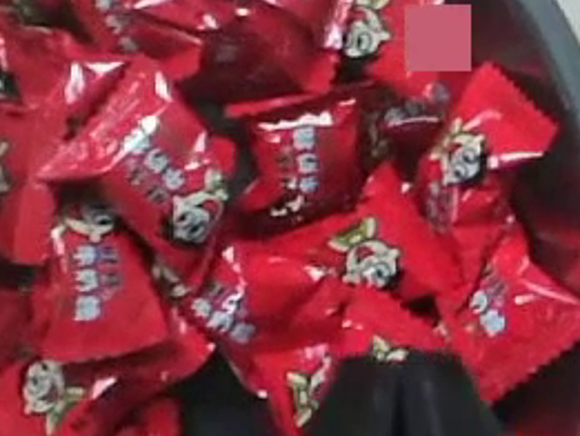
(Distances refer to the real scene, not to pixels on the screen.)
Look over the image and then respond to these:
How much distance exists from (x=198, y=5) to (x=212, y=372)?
0.077 m

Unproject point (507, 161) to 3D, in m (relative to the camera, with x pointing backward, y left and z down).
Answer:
(-0.208, -0.042, -0.011)

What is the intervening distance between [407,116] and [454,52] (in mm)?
17

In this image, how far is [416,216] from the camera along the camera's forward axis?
223 millimetres

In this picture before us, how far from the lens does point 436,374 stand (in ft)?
0.358

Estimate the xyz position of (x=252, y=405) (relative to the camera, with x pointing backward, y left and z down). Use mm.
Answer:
(-236, 8, 39)

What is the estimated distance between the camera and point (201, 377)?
0.770 ft

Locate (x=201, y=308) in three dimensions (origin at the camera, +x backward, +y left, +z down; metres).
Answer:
(-0.223, 0.017, 0.018)

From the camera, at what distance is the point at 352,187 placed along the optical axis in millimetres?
230

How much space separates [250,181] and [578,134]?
6.8 centimetres

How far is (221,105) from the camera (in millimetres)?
223

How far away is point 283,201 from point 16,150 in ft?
0.172

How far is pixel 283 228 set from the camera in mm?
229

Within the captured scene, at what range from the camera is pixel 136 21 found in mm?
216

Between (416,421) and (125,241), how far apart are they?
128 mm

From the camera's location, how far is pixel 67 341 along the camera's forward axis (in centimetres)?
21.1

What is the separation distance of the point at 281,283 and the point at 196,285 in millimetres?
17

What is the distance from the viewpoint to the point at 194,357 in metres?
0.221
